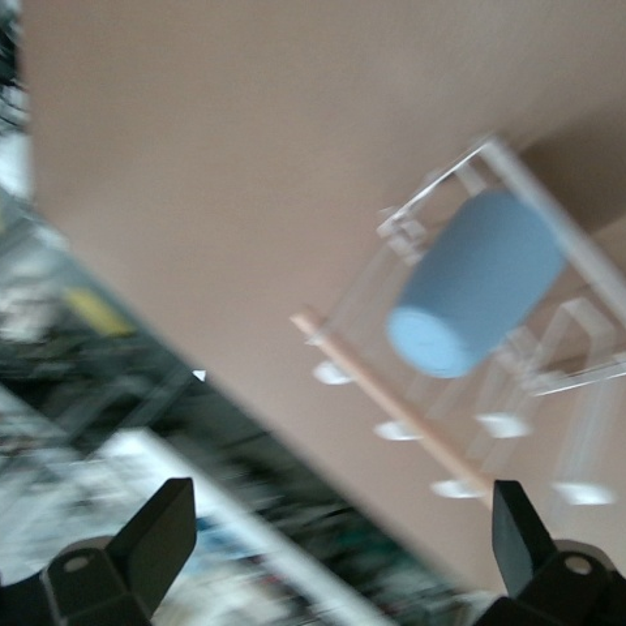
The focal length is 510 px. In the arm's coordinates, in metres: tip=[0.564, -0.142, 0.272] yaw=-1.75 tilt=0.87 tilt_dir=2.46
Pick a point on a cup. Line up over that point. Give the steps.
Cup: at (476, 282)
Going straight down, the gripper lands at: (564, 141)
Error right in the picture ≈ -0.007 m
Error up in the picture ≈ -0.019 m
Picture right, in the arm's axes = (cos(yaw), sin(yaw)) = (cos(-1.75), sin(-1.75)) = (-0.178, -0.984)
Picture up, in the arm's axes = (-sin(yaw), cos(yaw)) = (0.984, -0.178)
Move = error right * picture right + error up * picture up = -0.007 * (-0.178, -0.984) + (-0.019) * (0.984, -0.178) = (-0.017, 0.010) m
Target = tip + move = (0.564, -0.142) + (-0.017, 0.010) = (0.547, -0.132) m
Length of the move = sqrt((-0.017)^2 + 0.010^2) = 0.01972 m
Lined up before moving (within 0.02 m)? 0.01972 < 0.02, so yes
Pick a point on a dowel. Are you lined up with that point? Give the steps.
Dowel: at (391, 403)
Going straight down, the gripper lands at: (564, 141)
Error right in the picture ≈ -0.036 m
Error up in the picture ≈ -0.099 m
Picture right, in the arm's axes = (cos(yaw), sin(yaw)) = (cos(-1.75), sin(-1.75)) = (-0.178, -0.984)
Picture up, in the arm's axes = (-sin(yaw), cos(yaw)) = (0.984, -0.178)
Move = error right * picture right + error up * picture up = -0.036 * (-0.178, -0.984) + (-0.099) * (0.984, -0.178) = (-0.091, 0.053) m
Target = tip + move = (0.564, -0.142) + (-0.091, 0.053) = (0.473, -0.089) m
Length of the move = sqrt((-0.091)^2 + 0.053^2) = 0.105 m
Lined up (within 0.02 m)? 0.105 >= 0.02, so no
